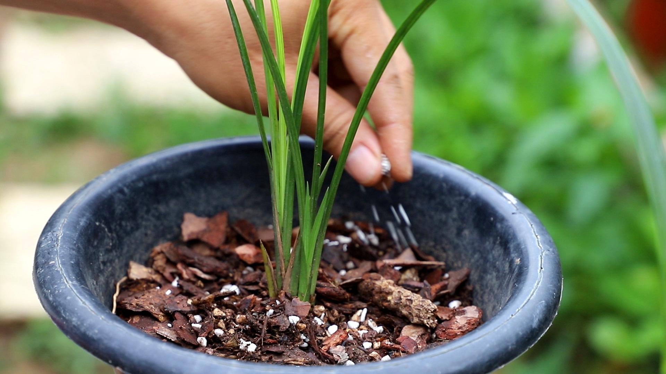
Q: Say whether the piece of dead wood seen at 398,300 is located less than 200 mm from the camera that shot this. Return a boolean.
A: False
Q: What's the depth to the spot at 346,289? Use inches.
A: Approx. 19.5 in.
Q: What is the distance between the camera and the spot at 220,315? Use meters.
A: Approx. 0.459 m.
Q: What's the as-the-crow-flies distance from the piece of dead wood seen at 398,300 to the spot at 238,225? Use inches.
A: Approx. 4.3 in.
